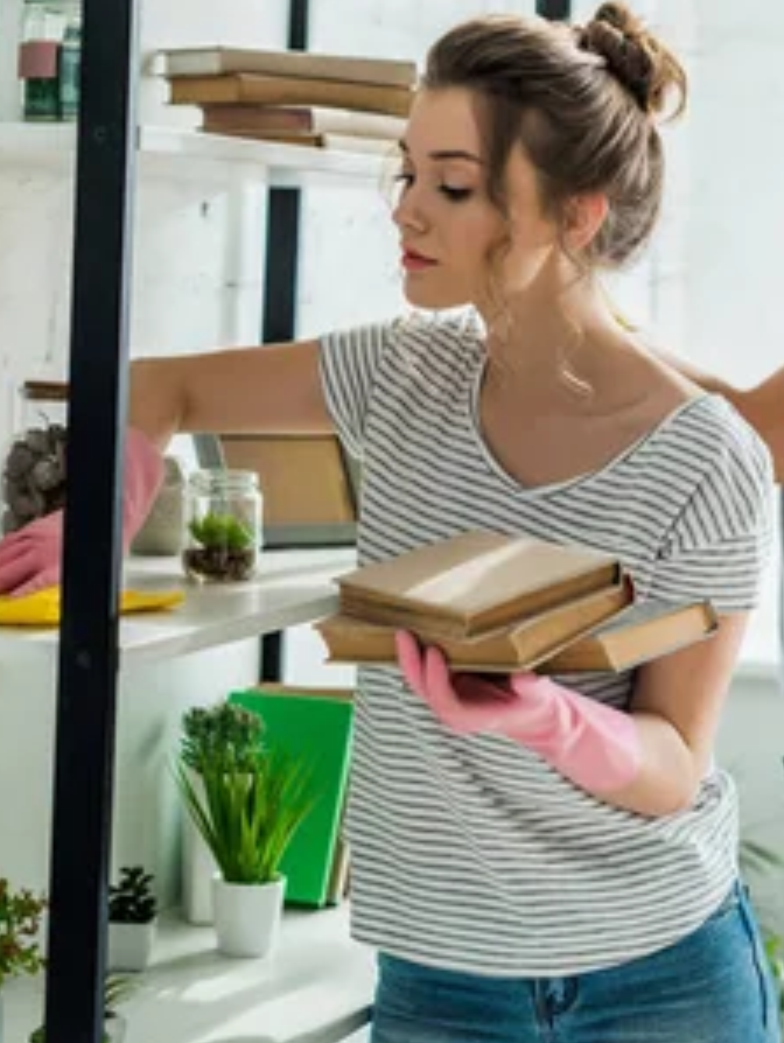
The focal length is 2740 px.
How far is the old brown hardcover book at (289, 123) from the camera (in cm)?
198.8
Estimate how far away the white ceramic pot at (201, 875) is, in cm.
231.2
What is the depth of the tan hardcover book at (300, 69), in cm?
199.9
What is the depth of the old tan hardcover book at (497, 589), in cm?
161.8
